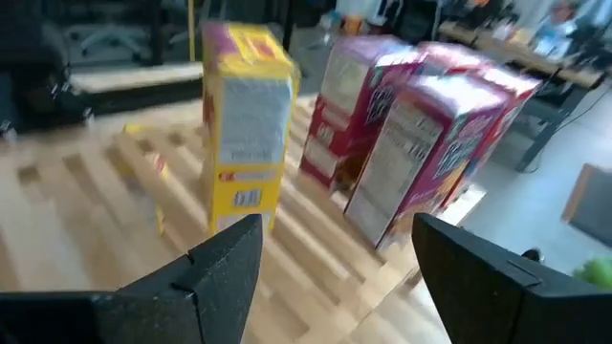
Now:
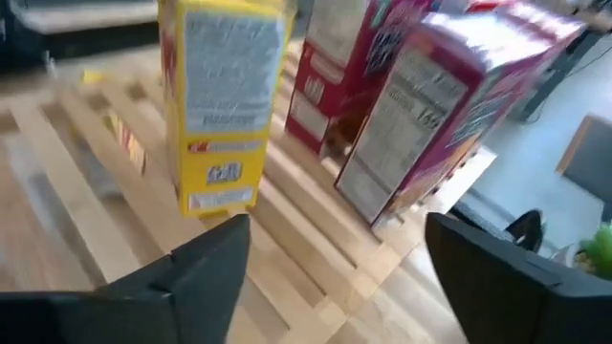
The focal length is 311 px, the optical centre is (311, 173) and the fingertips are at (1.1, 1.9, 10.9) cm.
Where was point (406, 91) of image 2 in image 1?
[399, 132]
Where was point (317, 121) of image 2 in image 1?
[328, 160]
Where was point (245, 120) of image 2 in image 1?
[264, 154]
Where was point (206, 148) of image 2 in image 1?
[233, 177]
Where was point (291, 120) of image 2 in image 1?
[305, 161]
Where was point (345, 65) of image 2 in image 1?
[350, 115]
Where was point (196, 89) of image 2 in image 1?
[228, 129]
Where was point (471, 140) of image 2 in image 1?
[457, 174]
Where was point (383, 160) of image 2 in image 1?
[384, 189]
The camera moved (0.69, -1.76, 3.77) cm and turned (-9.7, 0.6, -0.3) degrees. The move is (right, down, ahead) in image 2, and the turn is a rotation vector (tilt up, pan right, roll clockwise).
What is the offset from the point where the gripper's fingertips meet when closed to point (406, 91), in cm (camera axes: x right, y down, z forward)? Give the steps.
Match in image 1: (399, 132)
Lens distortion: small, but the point shifts too little to triangulate reliably
Estimated depth: about 14.8 cm
Right of the camera = (x - centre x) * depth / focal length = (406 - 311) * 14.8 / 311 = 4.5 cm
Down from the camera = (y - centre y) * depth / focal length = (91 - 173) * 14.8 / 311 = -3.9 cm
Offset = (right, down, depth) - fingertips = (4.5, -3.9, 14.8) - (1.1, 1.9, 10.9) = (3.4, -5.8, 3.9) cm
Between the fingers? no
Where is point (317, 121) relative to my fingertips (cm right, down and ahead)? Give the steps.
Match in image 1: (328, 160)
Lens distortion: small, but the point shifts too little to triangulate reliably
Estimated depth: about 21.3 cm
Right of the camera = (x - centre x) * depth / focal length = (317 - 311) * 21.3 / 311 = 0.4 cm
Down from the camera = (y - centre y) * depth / focal length = (121 - 173) * 21.3 / 311 = -3.6 cm
Offset = (right, down, depth) - fingertips = (0.4, -3.6, 21.3) - (1.1, 1.9, 10.9) = (-0.7, -5.5, 10.4) cm
Between the fingers? no
